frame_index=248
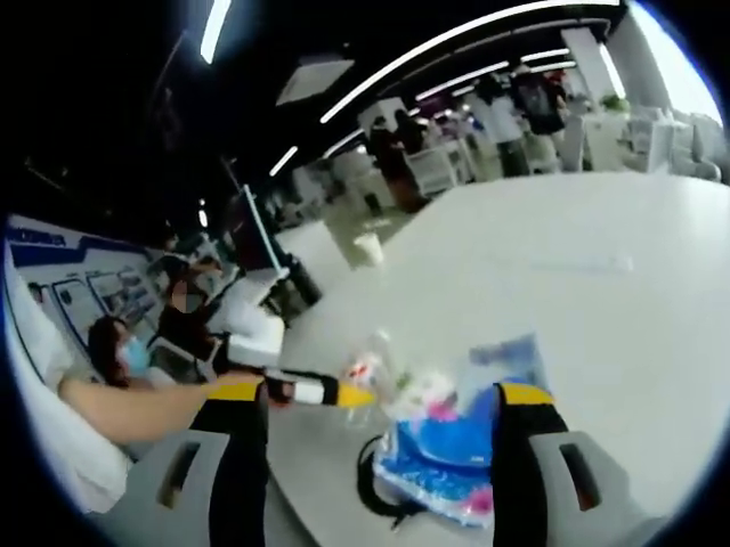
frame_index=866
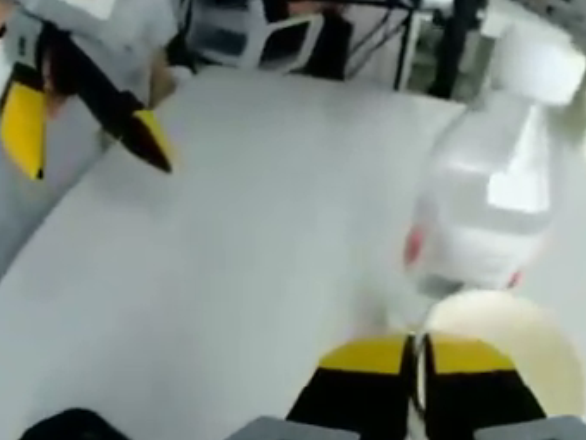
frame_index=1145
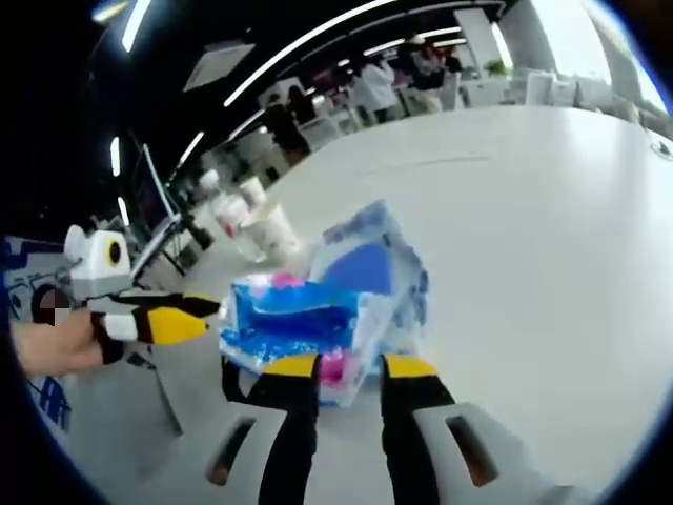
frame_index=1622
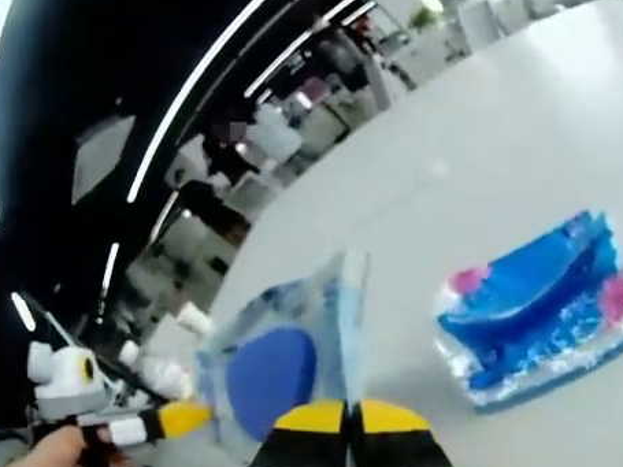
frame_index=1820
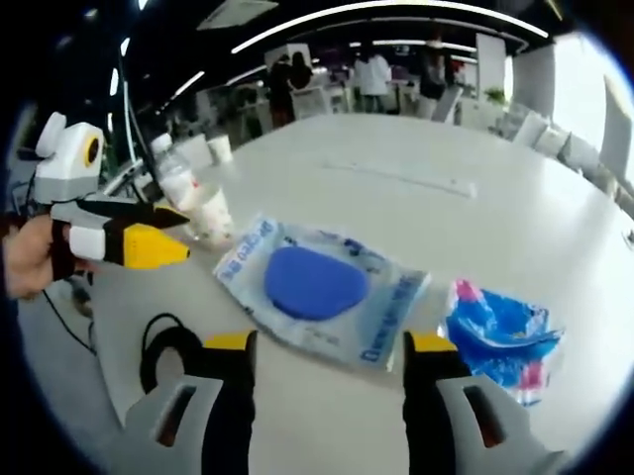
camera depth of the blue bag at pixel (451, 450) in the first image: 17.6 cm.
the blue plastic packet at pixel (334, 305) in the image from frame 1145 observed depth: 14.0 cm.
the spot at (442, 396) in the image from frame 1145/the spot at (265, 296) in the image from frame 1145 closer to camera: The spot at (442, 396) in the image from frame 1145.
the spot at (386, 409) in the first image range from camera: 25.7 cm.
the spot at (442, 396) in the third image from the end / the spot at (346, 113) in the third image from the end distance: 373.2 cm.
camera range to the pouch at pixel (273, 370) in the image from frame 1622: 16.6 cm.
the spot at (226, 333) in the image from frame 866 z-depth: 21.1 cm.
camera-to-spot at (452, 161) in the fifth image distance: 38.7 cm.
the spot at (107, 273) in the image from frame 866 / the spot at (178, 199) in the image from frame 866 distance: 9.0 cm.
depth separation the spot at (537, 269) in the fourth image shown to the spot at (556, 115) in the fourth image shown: 8.5 cm.
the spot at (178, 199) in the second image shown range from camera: 29.7 cm.
